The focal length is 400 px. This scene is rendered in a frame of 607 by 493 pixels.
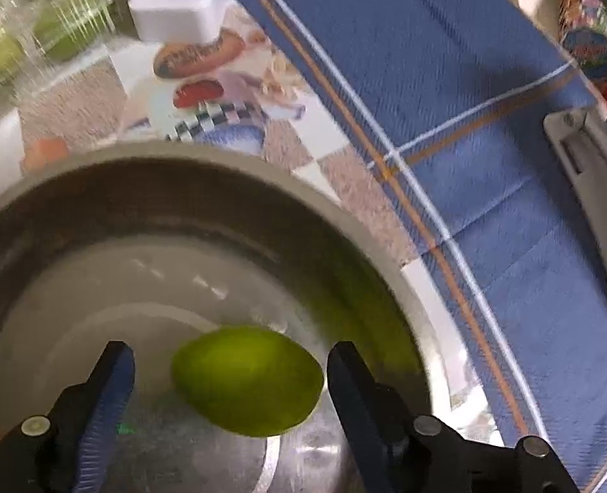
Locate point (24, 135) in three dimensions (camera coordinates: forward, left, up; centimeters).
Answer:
(17.8, 15.6, 6.6)

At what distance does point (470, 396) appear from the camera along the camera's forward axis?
0.526 ft

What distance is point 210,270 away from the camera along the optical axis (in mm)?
165

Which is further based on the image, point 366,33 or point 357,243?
point 366,33

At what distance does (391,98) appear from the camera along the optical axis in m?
0.20

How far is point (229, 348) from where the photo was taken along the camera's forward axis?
126 millimetres

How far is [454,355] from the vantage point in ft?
0.54

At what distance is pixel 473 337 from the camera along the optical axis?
0.551 feet

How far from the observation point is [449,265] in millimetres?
176

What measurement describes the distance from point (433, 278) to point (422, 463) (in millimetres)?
112

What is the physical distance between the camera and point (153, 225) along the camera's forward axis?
164 mm

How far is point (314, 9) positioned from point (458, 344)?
203mm

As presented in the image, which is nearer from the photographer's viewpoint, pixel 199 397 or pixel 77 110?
pixel 199 397

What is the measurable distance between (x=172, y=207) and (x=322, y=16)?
152mm

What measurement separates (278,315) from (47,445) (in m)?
0.11

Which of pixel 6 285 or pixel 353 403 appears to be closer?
pixel 353 403

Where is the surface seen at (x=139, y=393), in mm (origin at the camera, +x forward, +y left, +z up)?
(150, 68, -64)
